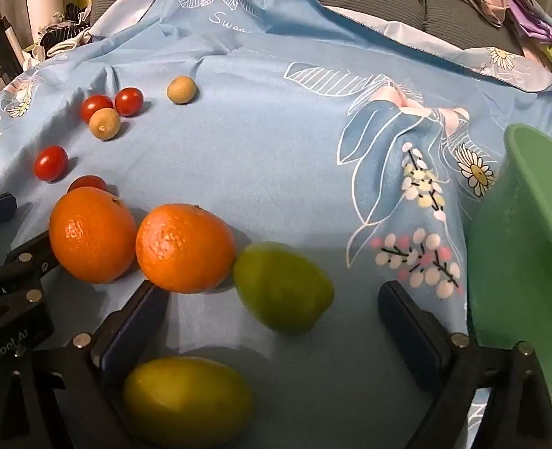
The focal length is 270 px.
Q: Need depth of the surface at <237, 392> from the camera. No need to be exact.
A: 72 mm
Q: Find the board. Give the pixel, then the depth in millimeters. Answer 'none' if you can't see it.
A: none
Q: Is a floral blue cloth in the frame? Write 1 for yes and 0 for no.
A: 1
Q: Ranking the surface at <225, 372> and the surface at <317, 341> by distance from the camera, which comes out farther?
A: The surface at <317, 341>
